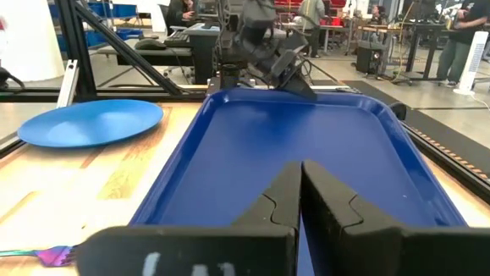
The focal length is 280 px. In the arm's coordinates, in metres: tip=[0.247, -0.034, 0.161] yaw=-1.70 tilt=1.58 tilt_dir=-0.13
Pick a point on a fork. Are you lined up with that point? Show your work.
Fork: at (57, 256)
Going straight down, the gripper lands: below the image
Gap right in the image ≈ -0.218 m
Gap up in the image ≈ 0.119 m
Image right, in the arm's axes = (cos(yaw), sin(yaw)) = (cos(-1.70), sin(-1.70)) = (-0.129, -0.992)
Image up, in the arm's axes = (-sin(yaw), cos(yaw)) = (0.992, -0.129)
Move = gap right × image right + gap up × image up = -0.218 × (-0.129, -0.992) + 0.119 × (0.992, -0.129) = (0.146, 0.201) m
New position = tip + move = (0.247, -0.034) + (0.146, 0.201) = (0.393, 0.167) m
Distance to move = √(0.146² + 0.201²) = 0.248 m
Lined up (within 0.02 m)? 0.248 ≥ 0.02, so no
